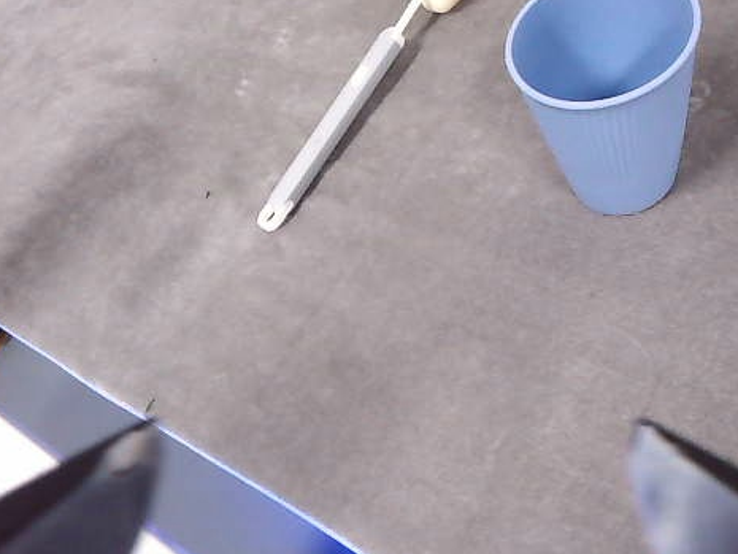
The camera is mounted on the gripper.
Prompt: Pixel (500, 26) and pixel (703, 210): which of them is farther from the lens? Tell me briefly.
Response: Pixel (500, 26), by depth.

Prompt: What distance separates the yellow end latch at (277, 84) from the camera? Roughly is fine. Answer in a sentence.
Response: There isn't a yellow end latch in this view.

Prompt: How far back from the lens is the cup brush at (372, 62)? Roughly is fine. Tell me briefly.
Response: Depth: 50cm.

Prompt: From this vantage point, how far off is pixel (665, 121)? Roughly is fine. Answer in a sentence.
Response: Pixel (665, 121) sits about 32cm away.

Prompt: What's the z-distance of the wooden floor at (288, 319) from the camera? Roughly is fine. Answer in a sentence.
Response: No wooden floor in view, so I can't say.

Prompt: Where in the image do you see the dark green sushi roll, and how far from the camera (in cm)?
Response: I'd need a view that shows the dark green sushi roll, and this one doesn't.

